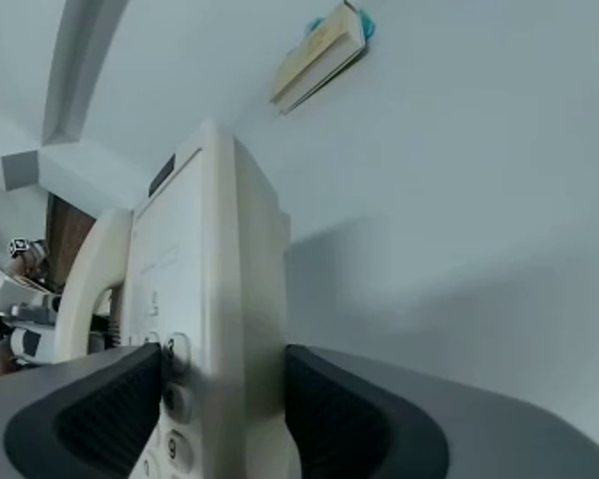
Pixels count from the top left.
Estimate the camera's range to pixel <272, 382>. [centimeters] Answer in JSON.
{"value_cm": 9.4}
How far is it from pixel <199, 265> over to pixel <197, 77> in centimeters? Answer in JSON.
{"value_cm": 102.2}
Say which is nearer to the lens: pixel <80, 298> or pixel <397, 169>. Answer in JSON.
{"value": "pixel <80, 298>"}
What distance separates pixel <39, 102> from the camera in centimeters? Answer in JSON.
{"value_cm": 74.5}
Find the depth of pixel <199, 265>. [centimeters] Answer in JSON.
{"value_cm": 8.8}
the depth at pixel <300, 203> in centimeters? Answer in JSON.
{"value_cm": 36.2}
